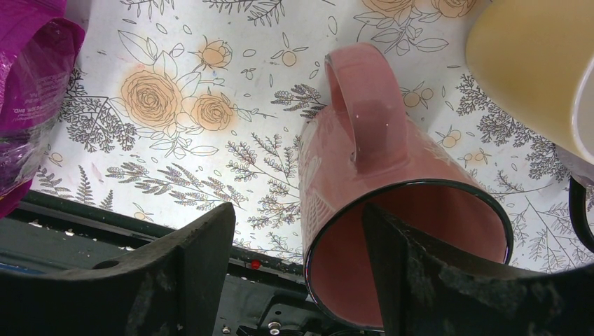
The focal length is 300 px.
Query: Which side of the black handle seen at [578, 217], right or left from the camera's view, can a gripper come in from sideways with no risk of bumping the pink mug seen at [372, 161]?
Result: Right.
Query: If the photo were mistakenly rotated 180 degrees and then flipped left-to-right, which side of centre would the black handle seen at [578, 217] be on, right or left?
Result: Right.
Query: If the pink mug seen at [372, 161] and the black handle seen at [578, 217] were towed in a line straight toward the camera, would the pink mug seen at [372, 161] be in front?
Result: Yes.
